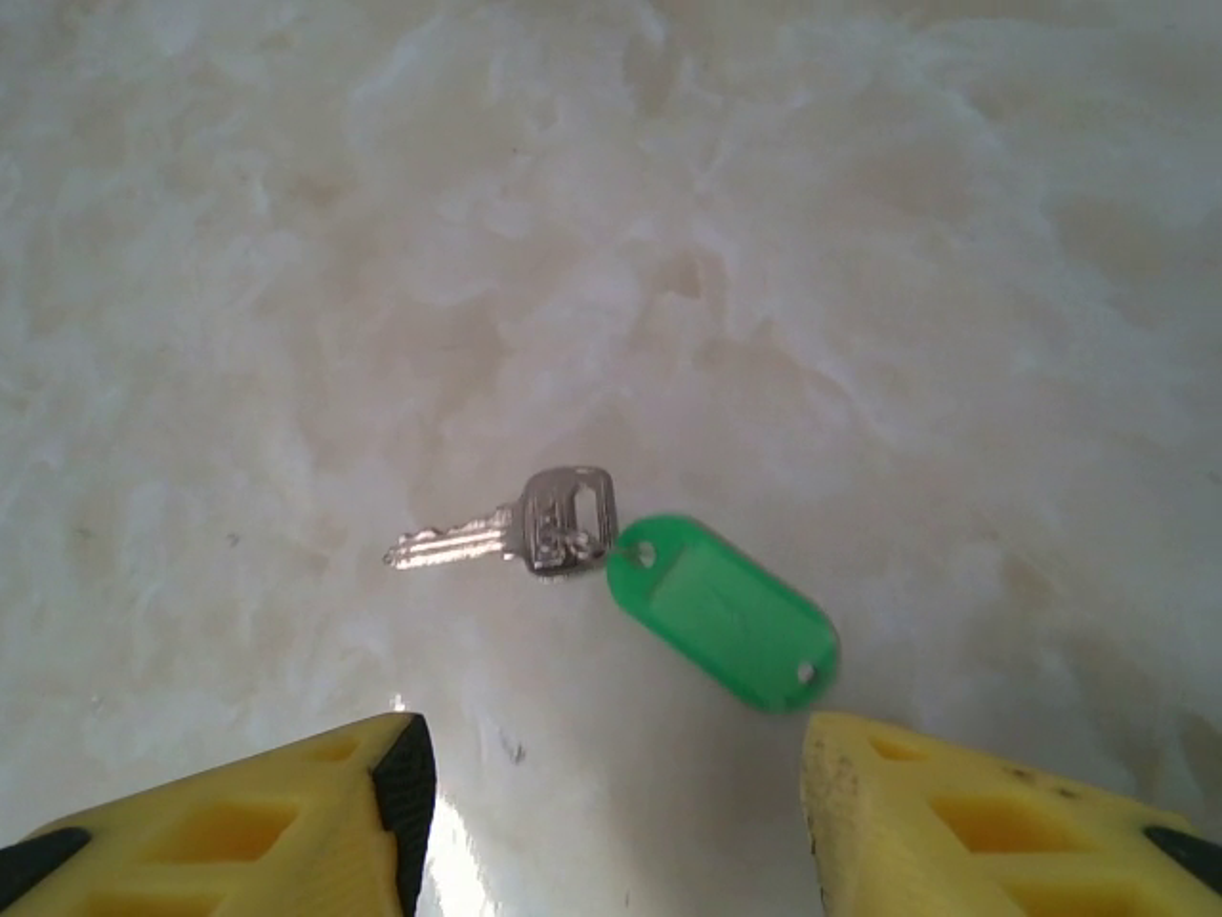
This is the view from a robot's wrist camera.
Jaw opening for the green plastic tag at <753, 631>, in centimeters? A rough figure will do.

2 cm

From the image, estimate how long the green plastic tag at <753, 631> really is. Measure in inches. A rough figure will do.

2 in

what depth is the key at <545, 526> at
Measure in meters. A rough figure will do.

0.16 m

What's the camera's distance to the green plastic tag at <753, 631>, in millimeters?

144 mm

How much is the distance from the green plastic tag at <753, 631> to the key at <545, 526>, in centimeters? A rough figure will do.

5 cm

